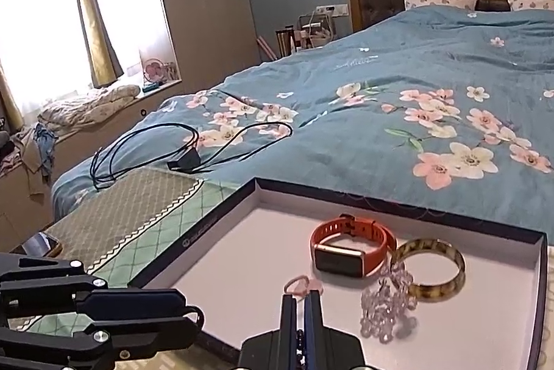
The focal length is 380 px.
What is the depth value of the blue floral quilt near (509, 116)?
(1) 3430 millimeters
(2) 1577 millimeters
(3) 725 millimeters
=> (3) 725 millimeters
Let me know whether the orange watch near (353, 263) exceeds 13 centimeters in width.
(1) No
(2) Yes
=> (1) No
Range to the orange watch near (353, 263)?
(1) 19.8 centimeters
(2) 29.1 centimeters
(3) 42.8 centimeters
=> (2) 29.1 centimeters
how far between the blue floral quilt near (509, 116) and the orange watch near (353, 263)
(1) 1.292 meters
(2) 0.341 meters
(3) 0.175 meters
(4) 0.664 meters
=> (4) 0.664 meters
